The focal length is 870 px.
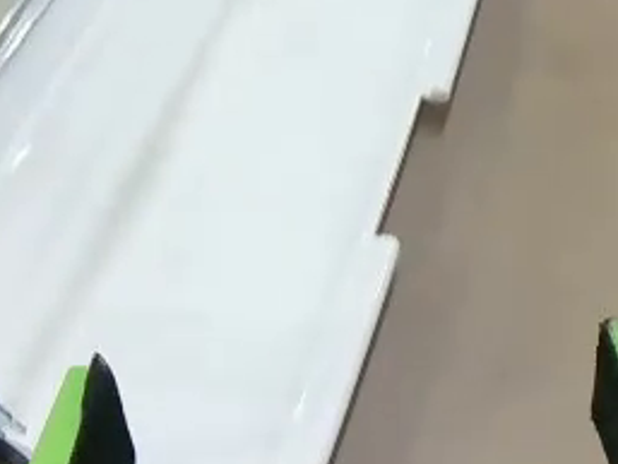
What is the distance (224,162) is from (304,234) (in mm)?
67

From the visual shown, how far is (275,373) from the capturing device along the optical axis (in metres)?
0.431

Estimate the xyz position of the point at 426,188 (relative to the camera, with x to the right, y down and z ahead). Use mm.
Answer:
(69, -25, 510)

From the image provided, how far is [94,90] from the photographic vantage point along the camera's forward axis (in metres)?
0.530

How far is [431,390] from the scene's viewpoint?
1.451 feet

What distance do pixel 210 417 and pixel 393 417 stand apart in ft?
0.298

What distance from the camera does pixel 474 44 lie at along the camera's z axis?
1.902 ft

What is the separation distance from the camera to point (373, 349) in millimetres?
452

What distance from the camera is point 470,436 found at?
42.9cm

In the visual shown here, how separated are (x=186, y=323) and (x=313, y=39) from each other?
21.8 centimetres

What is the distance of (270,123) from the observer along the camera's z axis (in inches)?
20.54

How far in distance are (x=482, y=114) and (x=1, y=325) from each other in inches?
12.45

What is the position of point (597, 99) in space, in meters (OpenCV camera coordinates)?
(0.194, -0.085, 0.559)

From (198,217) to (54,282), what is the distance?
87 millimetres

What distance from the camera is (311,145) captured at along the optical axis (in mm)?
514

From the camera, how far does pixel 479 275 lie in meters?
0.481

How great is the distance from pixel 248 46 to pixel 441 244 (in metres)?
0.183

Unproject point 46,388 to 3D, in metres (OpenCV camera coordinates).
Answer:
(-0.129, 0.080, 0.418)
